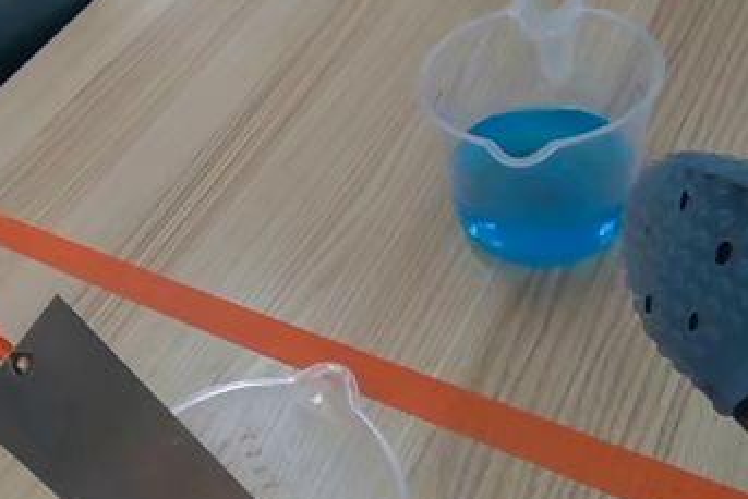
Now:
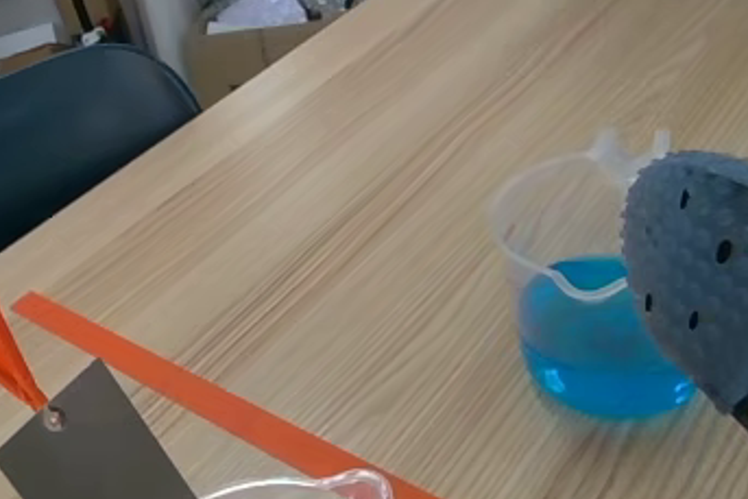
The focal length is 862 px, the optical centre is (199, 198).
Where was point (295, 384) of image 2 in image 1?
[240, 266]
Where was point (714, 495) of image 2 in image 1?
[639, 328]
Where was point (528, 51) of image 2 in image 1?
out of view
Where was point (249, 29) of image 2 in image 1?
out of view
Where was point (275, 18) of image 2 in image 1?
out of view
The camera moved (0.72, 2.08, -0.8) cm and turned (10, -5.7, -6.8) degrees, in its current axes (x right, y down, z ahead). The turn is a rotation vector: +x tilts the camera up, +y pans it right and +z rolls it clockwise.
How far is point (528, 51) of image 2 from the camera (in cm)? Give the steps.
Match in image 1: out of view, so can't triangulate
Depth: about 67.5 cm
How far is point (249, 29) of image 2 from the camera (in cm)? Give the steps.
Match in image 1: out of view, so can't triangulate
Depth: about 228.0 cm
